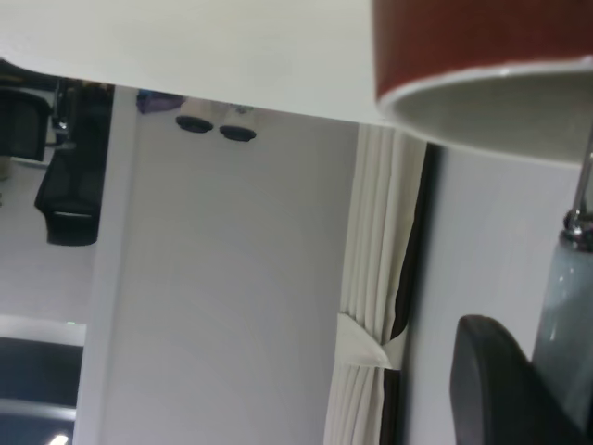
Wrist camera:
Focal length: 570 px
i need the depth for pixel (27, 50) 51 cm
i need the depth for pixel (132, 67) 51 cm
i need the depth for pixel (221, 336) 161 cm
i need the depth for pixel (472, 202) 95 cm
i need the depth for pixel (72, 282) 467 cm
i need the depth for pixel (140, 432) 162 cm
